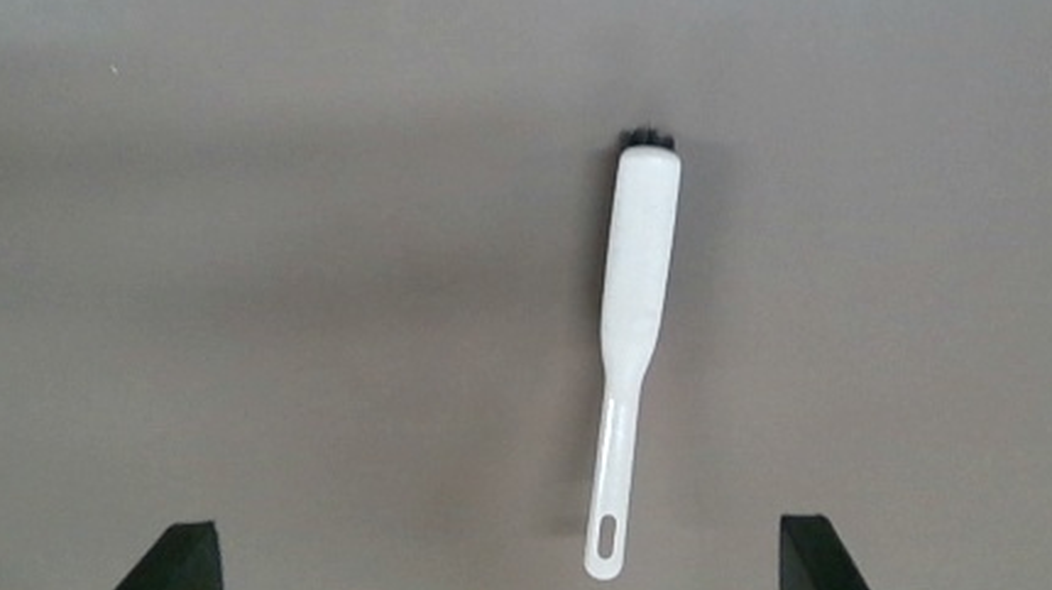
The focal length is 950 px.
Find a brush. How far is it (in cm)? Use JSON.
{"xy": [632, 336], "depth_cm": 61.6}
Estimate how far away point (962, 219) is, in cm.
63.8
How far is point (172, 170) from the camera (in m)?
0.649
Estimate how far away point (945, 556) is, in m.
0.697
